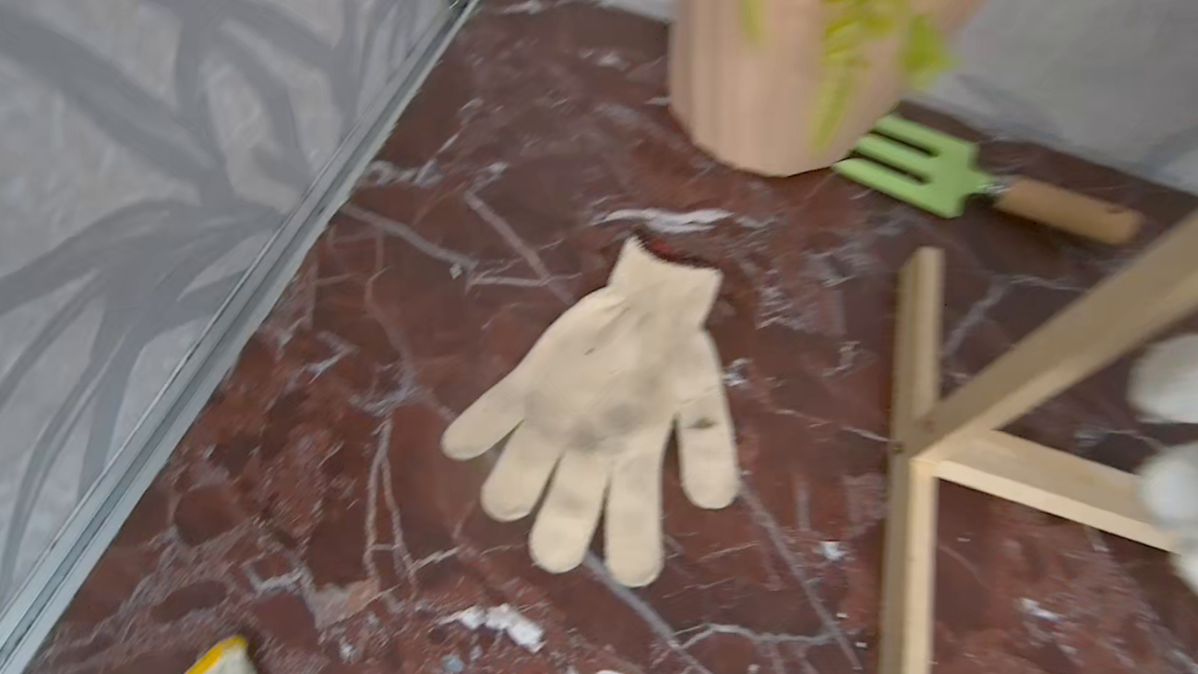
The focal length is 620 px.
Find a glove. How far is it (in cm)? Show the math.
Position in the image: (618, 374)
Edge pixels: (543, 336), (719, 507)
Apparent size = √((719 − 543)² + (507 − 336)²) = 245 px
Actual size ≈ 14.1 cm
Depth = focal length × actual size / apparent size = 620 × 14.1 / 245 = 35.7 cm
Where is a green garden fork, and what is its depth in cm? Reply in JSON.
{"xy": [914, 162], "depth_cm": 46.2}
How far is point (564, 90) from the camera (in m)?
0.490
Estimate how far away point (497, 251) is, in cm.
42.6
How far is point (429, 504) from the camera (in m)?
0.353
